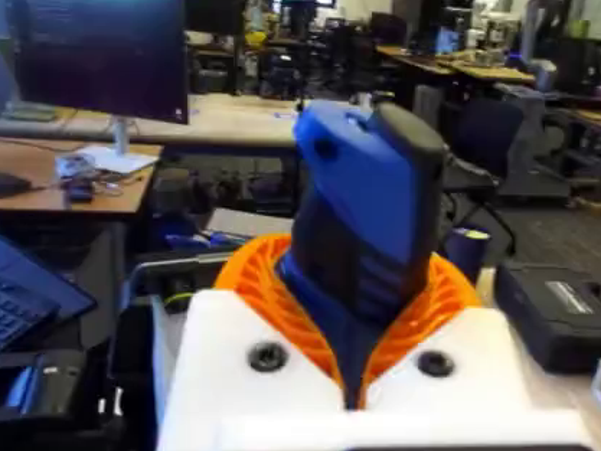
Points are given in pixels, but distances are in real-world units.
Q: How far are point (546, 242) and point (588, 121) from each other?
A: 3.5ft
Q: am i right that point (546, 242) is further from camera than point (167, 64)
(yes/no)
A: yes
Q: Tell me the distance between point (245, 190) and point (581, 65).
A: 9.5ft
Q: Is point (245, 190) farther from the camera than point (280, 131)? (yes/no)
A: yes
